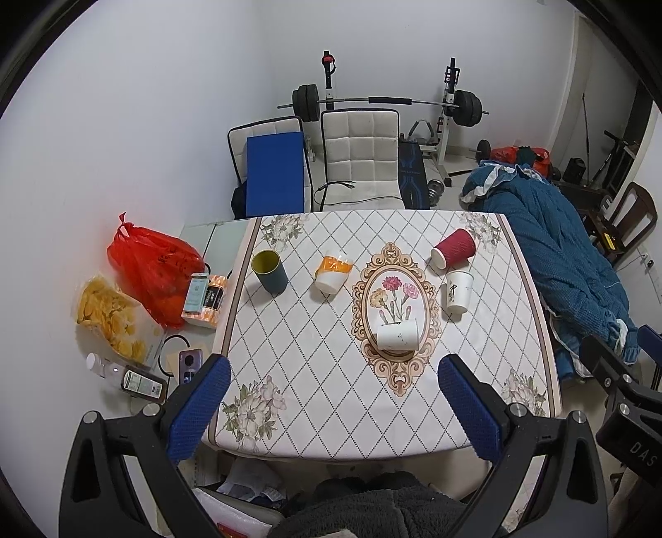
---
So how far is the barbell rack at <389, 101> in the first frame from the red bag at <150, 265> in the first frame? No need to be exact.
roughly 198 centimeters
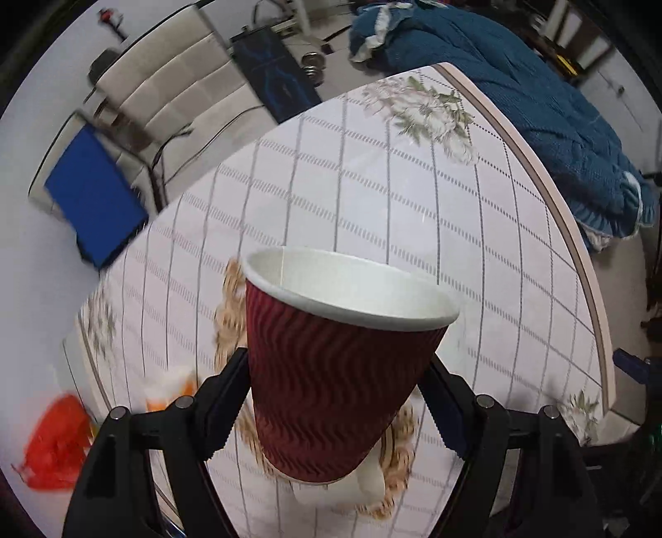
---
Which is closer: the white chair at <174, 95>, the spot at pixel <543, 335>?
the spot at pixel <543, 335>
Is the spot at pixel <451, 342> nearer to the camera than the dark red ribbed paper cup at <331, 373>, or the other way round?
the dark red ribbed paper cup at <331, 373>
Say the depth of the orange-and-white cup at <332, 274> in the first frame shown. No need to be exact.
roughly 61 centimeters
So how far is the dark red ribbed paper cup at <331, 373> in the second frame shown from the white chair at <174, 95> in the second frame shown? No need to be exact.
roughly 100 centimeters
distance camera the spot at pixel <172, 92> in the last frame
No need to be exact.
roughly 55 centimeters
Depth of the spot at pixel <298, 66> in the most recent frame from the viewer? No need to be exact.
roughly 99 centimeters
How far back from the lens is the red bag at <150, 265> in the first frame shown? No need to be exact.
roughly 55 centimeters
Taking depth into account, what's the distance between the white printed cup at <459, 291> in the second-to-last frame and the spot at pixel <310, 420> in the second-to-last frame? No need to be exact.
roughly 45 centimeters
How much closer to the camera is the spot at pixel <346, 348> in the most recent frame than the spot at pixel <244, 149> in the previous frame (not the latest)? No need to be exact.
112 centimeters
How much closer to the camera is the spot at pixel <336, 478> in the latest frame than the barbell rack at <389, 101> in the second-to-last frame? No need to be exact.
150 centimeters
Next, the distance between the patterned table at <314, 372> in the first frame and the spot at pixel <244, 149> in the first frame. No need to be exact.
roughly 121 centimeters
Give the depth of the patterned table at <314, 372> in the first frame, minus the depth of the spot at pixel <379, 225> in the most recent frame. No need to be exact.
27 centimeters
